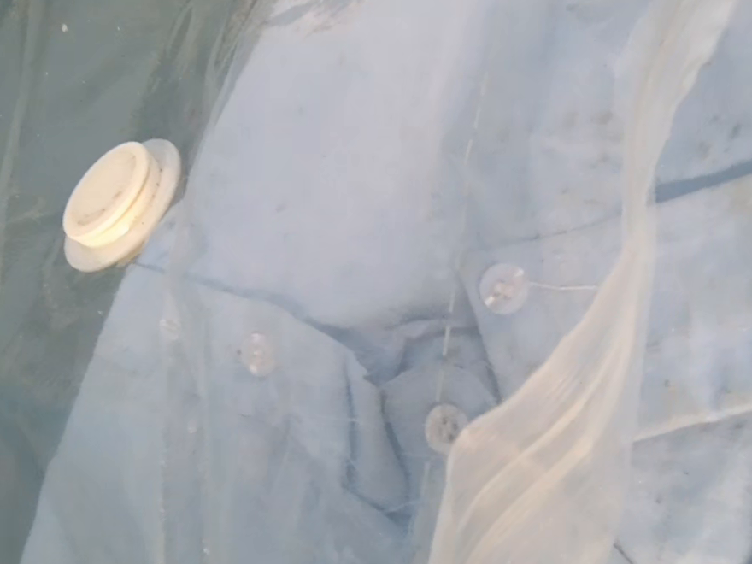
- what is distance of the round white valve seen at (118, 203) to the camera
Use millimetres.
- 223mm.
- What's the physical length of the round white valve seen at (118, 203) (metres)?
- 0.060m.
